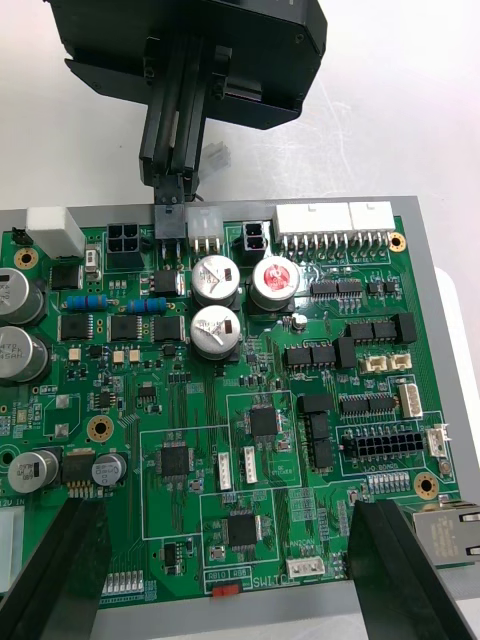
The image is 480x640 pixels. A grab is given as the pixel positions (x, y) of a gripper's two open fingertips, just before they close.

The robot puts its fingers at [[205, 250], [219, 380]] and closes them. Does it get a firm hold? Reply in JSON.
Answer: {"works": true}

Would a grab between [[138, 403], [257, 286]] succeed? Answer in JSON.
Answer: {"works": false, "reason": "blocked"}

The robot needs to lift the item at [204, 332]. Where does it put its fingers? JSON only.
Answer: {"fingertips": [[198, 231], [230, 404]]}

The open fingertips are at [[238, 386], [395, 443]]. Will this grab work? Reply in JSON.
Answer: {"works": false, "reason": "blocked"}

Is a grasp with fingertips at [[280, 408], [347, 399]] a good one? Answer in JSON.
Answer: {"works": true}

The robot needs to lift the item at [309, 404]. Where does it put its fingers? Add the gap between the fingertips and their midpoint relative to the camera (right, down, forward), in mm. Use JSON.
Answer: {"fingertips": [[269, 411], [357, 401]], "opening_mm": 34, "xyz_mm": [30, 32, 148]}

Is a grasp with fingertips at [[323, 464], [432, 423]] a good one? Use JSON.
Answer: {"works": true}

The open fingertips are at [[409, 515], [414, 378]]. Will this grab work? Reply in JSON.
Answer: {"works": false, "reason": "blocked"}

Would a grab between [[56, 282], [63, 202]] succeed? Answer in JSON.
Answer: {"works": true}

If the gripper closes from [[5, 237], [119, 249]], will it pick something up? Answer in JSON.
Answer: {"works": true}

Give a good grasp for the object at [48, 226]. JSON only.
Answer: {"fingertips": [[62, 181], [71, 307]]}

